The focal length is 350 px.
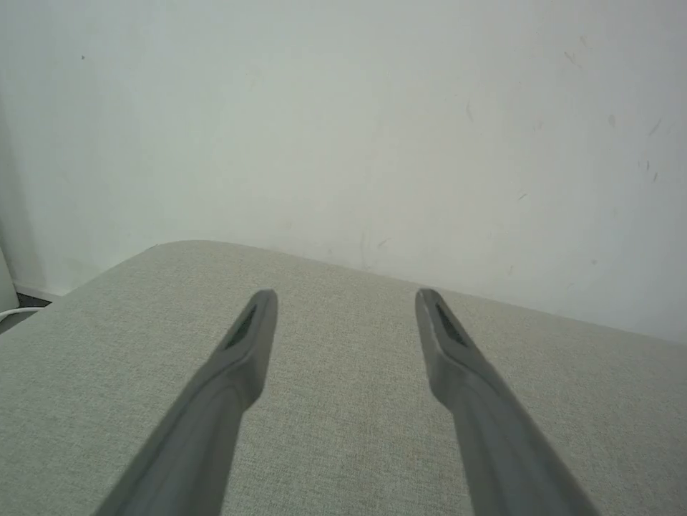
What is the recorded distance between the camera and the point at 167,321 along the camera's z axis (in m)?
0.331

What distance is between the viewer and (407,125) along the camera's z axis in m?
0.473

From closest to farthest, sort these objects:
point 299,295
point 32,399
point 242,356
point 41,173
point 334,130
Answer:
point 242,356 < point 32,399 < point 299,295 < point 334,130 < point 41,173

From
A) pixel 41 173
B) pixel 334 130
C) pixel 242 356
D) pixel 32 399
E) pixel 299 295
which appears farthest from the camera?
pixel 41 173

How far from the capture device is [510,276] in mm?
553

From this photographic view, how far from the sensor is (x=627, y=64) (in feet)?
1.291

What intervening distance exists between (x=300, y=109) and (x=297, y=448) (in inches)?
16.74

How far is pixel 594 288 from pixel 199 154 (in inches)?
26.21

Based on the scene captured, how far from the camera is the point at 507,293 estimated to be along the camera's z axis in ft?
1.860

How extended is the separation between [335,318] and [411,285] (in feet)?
0.509

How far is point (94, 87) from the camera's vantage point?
1.780 feet

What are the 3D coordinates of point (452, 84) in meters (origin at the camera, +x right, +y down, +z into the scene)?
(0.141, -0.223, 0.440)

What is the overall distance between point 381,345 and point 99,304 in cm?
27.7

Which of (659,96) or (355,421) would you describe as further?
(659,96)

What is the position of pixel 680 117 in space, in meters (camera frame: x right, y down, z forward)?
(0.432, -0.179, 0.409)

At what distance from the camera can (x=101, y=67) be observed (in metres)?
0.526

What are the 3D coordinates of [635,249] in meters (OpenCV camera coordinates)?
(0.441, -0.012, 0.501)

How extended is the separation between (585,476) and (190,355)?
30.5cm

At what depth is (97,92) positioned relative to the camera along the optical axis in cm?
54.5

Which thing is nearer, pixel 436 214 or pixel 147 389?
pixel 147 389

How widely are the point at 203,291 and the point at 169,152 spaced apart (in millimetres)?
307

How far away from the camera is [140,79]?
52.3 cm

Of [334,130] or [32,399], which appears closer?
[32,399]
